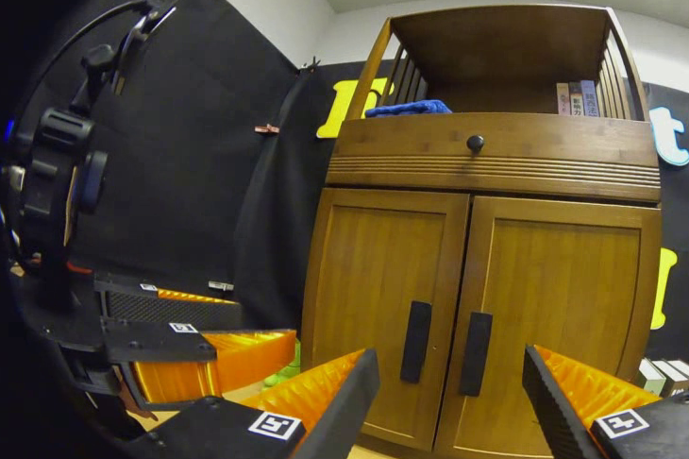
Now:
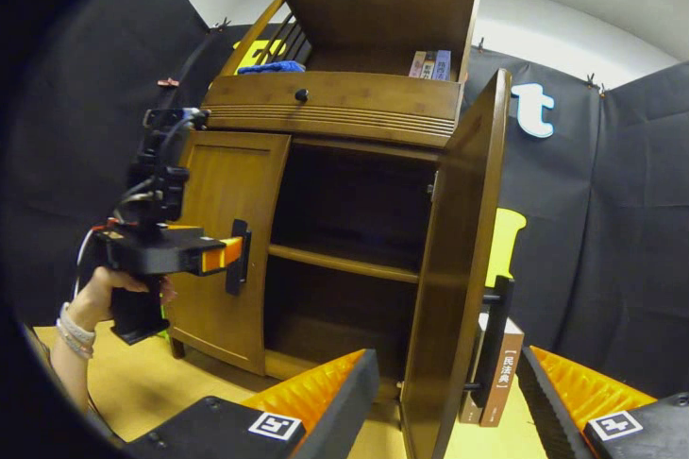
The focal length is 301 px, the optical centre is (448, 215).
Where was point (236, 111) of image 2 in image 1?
[386, 164]
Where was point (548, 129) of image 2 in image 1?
[685, 156]
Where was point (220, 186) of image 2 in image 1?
[379, 258]
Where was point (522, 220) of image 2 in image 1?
[673, 257]
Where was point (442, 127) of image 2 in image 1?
[651, 176]
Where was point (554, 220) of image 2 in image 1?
out of view
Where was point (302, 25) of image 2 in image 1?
[415, 60]
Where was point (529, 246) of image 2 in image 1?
[680, 282]
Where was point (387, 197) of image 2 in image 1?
hidden
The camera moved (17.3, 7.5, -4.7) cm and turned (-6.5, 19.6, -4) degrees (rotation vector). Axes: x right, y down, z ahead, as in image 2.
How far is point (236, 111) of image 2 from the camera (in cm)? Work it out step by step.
In image 1: (386, 164)
Lens distortion: too large to triangulate
Depth by eye ~ 47.4 cm
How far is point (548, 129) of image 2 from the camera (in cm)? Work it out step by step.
In image 1: (685, 156)
Lens distortion: too large to triangulate
Depth by eye ~ 113.2 cm
